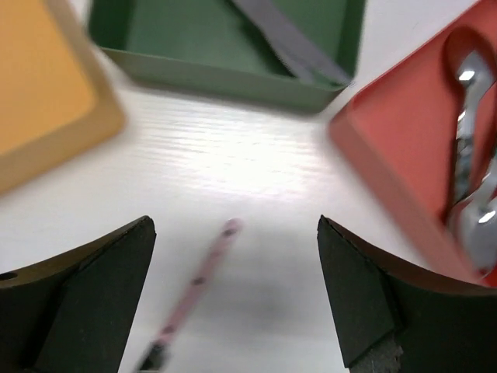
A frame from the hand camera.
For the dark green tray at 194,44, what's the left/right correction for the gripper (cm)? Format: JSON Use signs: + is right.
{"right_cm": -4.2}

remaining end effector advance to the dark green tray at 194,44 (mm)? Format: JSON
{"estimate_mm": 180}

